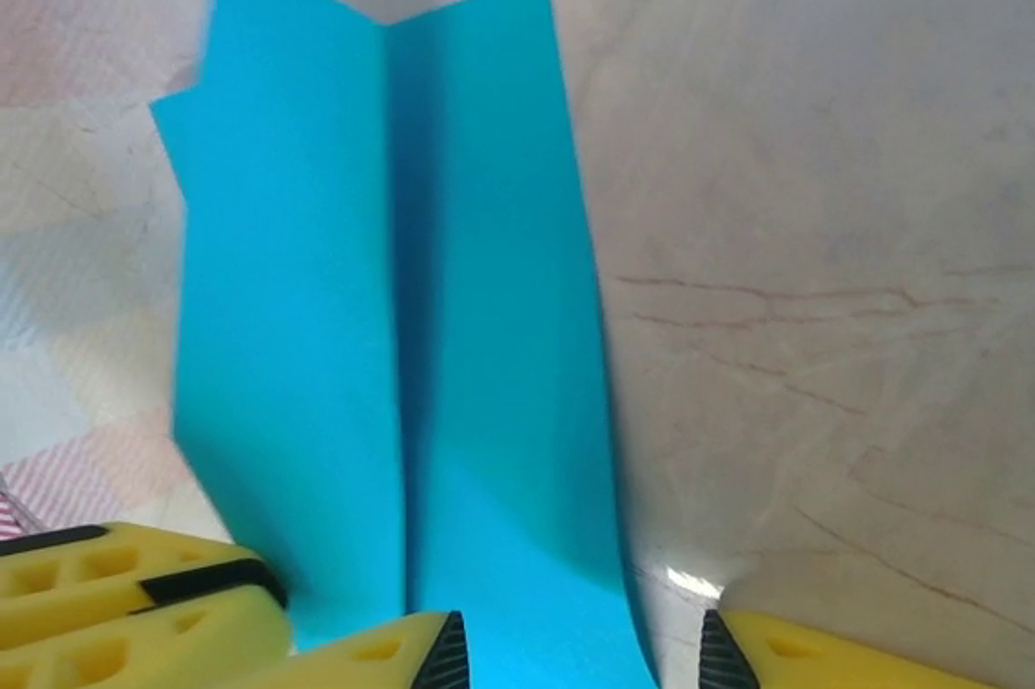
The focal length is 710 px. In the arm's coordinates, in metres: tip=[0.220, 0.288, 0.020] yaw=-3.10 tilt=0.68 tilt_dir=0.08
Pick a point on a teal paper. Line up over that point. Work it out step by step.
Teal paper: at (513, 524)
Going straight down, the gripper lands at: (628, 600)
Offset right in the image: about -0.020 m
Offset up in the image: about 0.005 m
Image right, in the arm's axes = (cos(yaw), sin(yaw)) = (cos(-3.10), sin(-3.10)) = (-0.999, -0.042)
Image up, in the arm's axes = (-sin(yaw), cos(yaw)) = (0.042, -0.999)
Move = offset right * image right + offset up * image up = -0.020 * (-0.999, -0.042) + 0.005 * (0.042, -0.999) = (0.020, -0.004) m
New position = tip + move = (0.220, 0.288) + (0.020, -0.004) = (0.240, 0.284) m
Distance to move = sqrt(0.020^2 + (-0.004)^2) = 0.02040 m
Lined up already (within 0.02 m)? 0.02040 >= 0.02, so no
